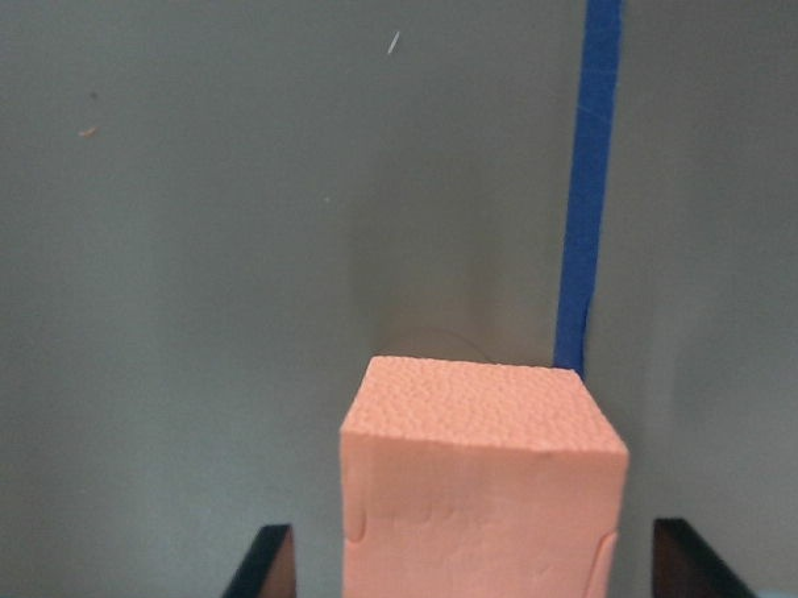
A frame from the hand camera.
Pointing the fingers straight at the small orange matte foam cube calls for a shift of 0.0 centimeters right and 3.1 centimeters up.
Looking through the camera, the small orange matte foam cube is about 12.3 centimeters away.
